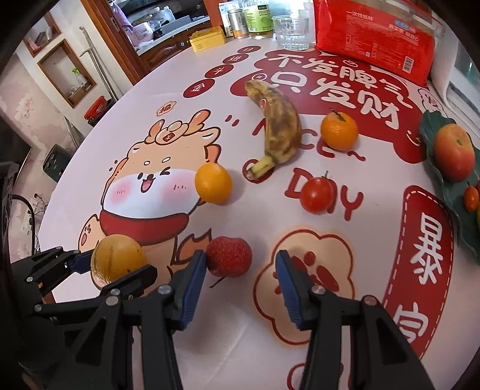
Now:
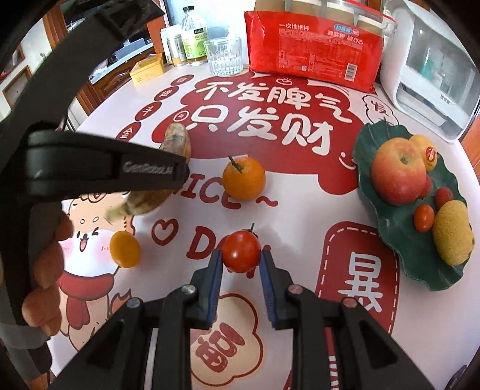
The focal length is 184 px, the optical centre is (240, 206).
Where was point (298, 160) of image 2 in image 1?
[376, 128]
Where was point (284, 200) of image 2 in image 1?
[370, 158]
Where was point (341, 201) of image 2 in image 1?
[412, 168]
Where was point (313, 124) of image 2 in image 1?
[382, 103]
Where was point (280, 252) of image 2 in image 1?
[371, 200]
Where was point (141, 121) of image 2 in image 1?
[214, 79]
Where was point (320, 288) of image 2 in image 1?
[401, 238]
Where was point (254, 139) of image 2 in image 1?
[337, 104]
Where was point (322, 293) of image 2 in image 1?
[403, 244]
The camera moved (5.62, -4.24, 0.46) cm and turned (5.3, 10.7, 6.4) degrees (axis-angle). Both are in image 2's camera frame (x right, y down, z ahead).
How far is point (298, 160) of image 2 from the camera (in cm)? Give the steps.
Match in image 1: (376, 128)
Lens distortion: too large to triangulate
Depth: about 19.5 cm
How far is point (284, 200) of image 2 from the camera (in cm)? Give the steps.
Match in image 1: (370, 158)
Lens distortion: too large to triangulate
Depth: about 17.3 cm
